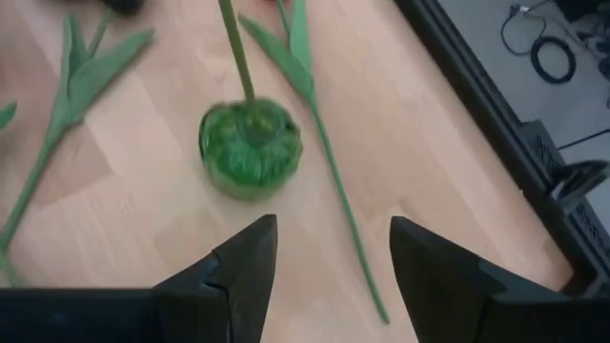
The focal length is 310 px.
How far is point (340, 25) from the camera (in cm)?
28.7
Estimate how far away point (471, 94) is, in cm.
30.2
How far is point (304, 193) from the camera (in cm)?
24.0
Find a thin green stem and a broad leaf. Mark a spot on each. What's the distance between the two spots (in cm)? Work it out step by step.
Thin green stem: pixel (355, 230), depth ≈ 24.1 cm
Broad leaf: pixel (93, 76), depth ≈ 21.3 cm
Gap across the image ≈ 21.8 cm
Depth gap = 24.1 - 21.3 = 2.8 cm
Straight-line distance = √(gap across the image² + depth gap²) = √(21.8² + 2.8²) = 22.0 cm
